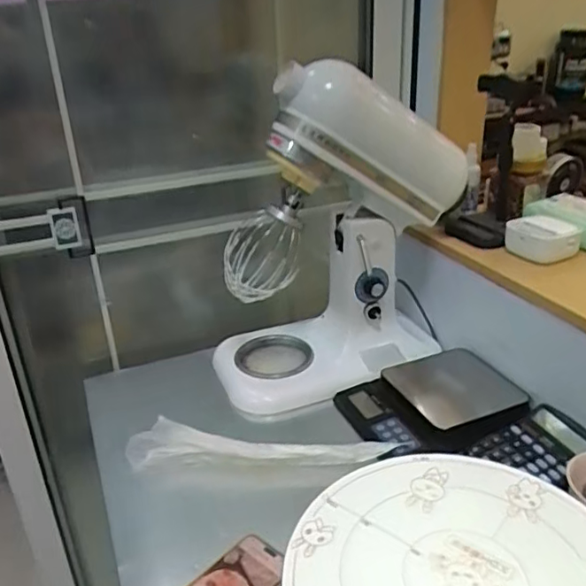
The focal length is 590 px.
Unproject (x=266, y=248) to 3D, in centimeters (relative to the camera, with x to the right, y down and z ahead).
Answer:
(-4.3, -7.1, 93.1)

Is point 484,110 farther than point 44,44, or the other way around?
point 44,44

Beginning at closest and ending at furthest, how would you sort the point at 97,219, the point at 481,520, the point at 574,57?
the point at 481,520 → the point at 97,219 → the point at 574,57

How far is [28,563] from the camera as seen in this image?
129.8 cm

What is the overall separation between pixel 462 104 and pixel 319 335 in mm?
470

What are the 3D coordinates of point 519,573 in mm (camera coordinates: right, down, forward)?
(186, 230, 483)

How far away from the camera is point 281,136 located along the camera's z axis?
83.9 centimetres

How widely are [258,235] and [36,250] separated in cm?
38.9

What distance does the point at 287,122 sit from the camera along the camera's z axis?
0.856 m

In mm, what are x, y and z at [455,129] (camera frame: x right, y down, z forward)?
(286, -288, 1038)

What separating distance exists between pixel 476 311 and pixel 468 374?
3.89 inches

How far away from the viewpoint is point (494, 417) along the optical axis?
84.3cm

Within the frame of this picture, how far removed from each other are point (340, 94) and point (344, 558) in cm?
64.3

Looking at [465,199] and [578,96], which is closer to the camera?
[465,199]

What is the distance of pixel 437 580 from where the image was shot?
47.8cm

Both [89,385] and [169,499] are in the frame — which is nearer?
[169,499]

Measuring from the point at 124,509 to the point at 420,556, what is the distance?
17.89 inches

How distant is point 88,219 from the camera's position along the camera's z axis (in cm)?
101.4

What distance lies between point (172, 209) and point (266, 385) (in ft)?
1.178

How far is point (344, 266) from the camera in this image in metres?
1.000

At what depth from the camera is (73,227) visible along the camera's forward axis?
3.292 feet

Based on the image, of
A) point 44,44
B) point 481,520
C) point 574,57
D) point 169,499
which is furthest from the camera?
point 574,57

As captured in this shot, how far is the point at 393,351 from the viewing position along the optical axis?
3.247 ft
